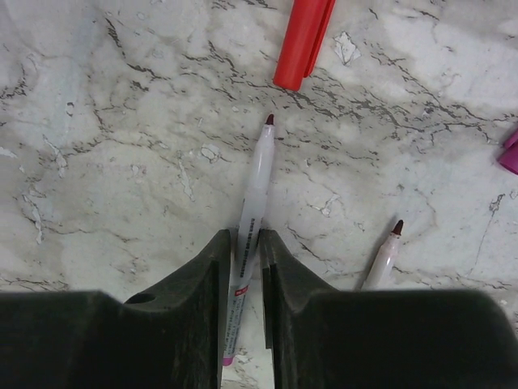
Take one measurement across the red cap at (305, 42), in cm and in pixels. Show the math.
Physical size ~ 1.4 cm
Opposite edges: (285, 36), (319, 47)
Size in pixels = sqrt((319 - 285)**2 + (47 - 36)**2) = 36 px
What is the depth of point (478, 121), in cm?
13.2
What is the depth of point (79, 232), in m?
0.153
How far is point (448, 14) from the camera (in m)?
0.118
